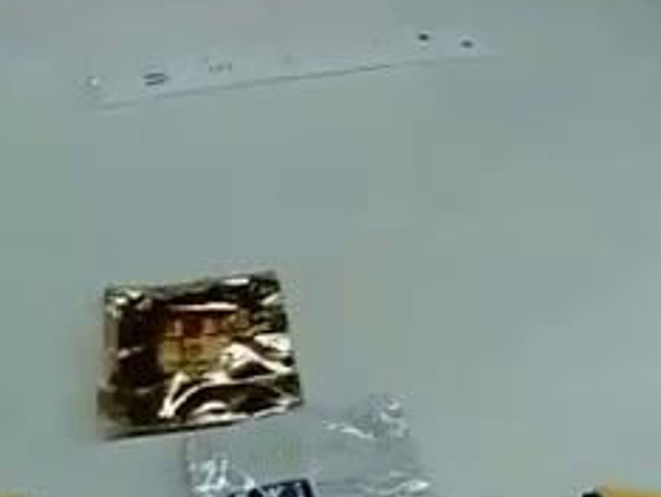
Please give distance of the white power strip at pixel (x=433, y=43) from the gold foil sachet at pixel (x=196, y=348). Roughly 31.7 centimetres in a straight line.
From this photo, how wide is the gold foil sachet? Close to 6.1 centimetres.
The gold foil sachet or the white power strip: which one is nearer the camera? The gold foil sachet is the nearer one.
